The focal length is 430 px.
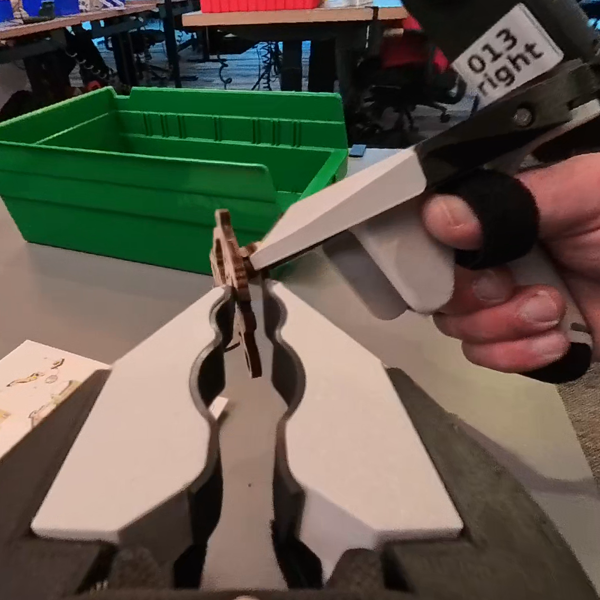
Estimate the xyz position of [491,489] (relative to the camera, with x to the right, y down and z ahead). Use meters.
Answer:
(0.031, 0.031, 0.071)

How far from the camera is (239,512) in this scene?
7.67 inches

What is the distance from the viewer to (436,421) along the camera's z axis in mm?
84

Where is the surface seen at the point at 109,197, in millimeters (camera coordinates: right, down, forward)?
(-155, -82, 334)

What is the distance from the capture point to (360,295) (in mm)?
192

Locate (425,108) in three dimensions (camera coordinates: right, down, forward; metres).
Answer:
(0.908, -1.419, 3.453)

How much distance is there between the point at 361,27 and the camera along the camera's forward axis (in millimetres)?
1529

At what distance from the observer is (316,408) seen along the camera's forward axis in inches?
3.29

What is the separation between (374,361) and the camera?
0.099 meters

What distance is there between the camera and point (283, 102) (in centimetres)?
45.8

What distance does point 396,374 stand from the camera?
0.095m

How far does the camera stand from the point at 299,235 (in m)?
0.148
